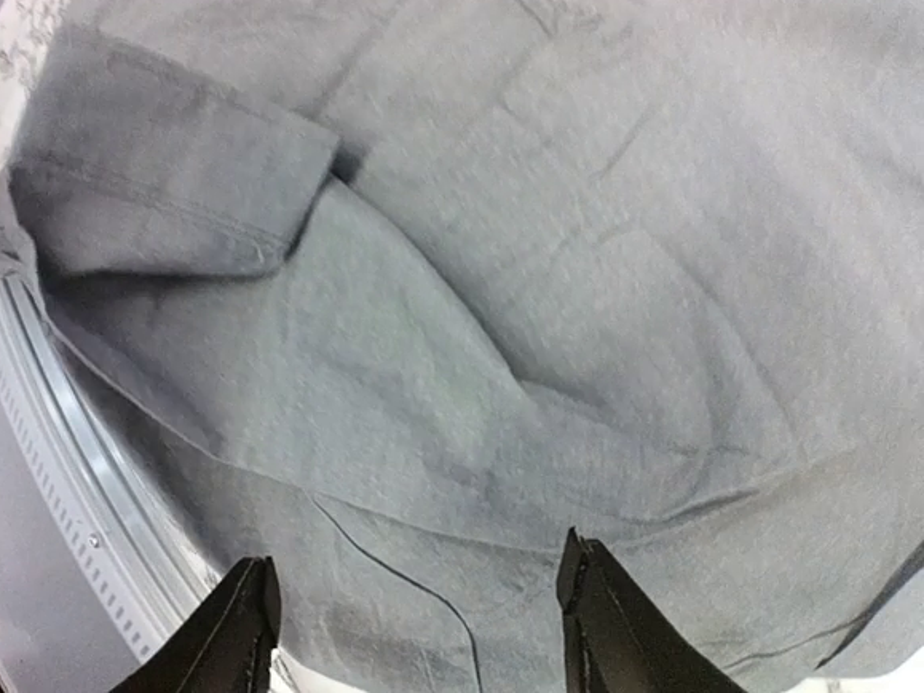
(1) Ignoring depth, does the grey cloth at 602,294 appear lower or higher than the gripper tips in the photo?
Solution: higher
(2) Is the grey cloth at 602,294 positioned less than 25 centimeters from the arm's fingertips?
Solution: yes
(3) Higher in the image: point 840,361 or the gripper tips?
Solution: point 840,361
